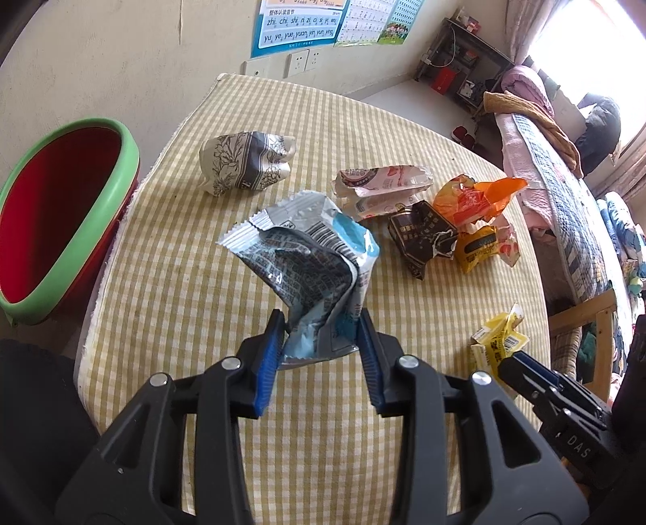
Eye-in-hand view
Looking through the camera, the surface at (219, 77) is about 282 mm away.
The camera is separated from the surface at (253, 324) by 164 mm.
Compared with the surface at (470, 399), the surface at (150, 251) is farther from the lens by 106 mm.
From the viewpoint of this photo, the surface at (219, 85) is 278 mm away.
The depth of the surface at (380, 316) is 190 mm.
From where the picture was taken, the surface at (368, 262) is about 109 mm away.
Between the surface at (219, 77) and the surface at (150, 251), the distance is 290 mm.
